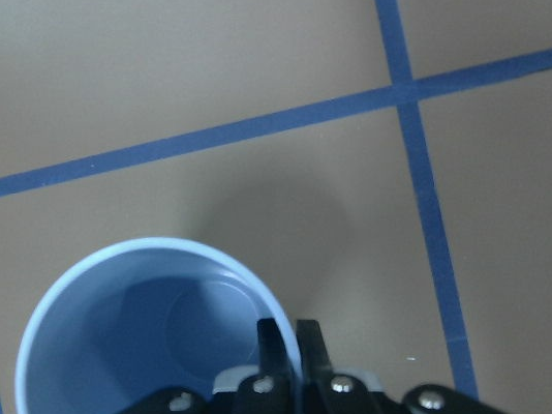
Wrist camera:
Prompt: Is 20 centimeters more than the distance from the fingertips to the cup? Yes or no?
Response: yes

